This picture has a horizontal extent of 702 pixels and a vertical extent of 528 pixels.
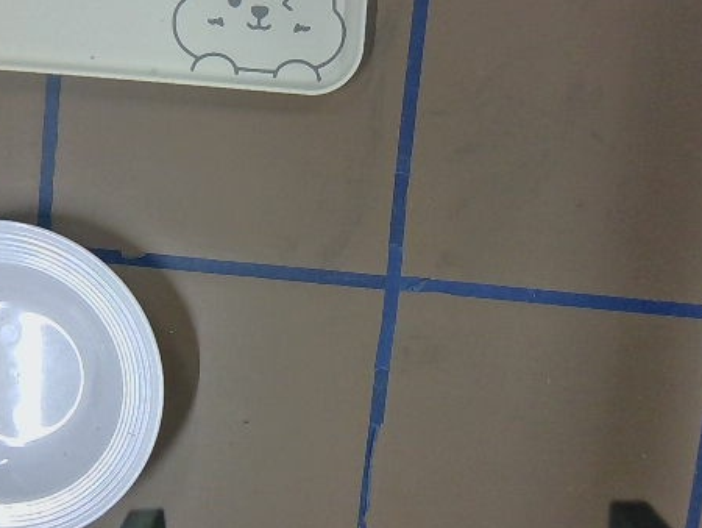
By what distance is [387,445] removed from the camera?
1.720ft

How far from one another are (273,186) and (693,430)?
347 millimetres

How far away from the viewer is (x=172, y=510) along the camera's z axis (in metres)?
0.53

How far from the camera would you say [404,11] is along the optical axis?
0.49 m

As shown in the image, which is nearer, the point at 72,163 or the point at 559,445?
the point at 72,163

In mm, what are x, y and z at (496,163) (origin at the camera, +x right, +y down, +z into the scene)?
(100, -69, 503)

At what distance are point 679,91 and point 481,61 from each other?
0.451ft

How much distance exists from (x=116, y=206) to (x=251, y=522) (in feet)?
0.81

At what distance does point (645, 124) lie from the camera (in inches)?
19.82

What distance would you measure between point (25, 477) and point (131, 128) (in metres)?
0.25

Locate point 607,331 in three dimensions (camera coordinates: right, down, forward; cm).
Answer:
(18.1, 4.8, 52.0)

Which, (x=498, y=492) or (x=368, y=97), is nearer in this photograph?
(x=368, y=97)

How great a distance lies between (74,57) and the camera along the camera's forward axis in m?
0.48

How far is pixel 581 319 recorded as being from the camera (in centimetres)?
51.8

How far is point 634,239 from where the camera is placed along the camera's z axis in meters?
0.51

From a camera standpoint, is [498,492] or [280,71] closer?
[280,71]

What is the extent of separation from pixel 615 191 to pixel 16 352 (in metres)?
0.43

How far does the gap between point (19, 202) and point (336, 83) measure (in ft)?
0.77

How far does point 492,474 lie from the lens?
529 mm

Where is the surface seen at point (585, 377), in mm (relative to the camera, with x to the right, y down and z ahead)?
(167, 81, 523)

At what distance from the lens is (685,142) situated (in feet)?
1.66
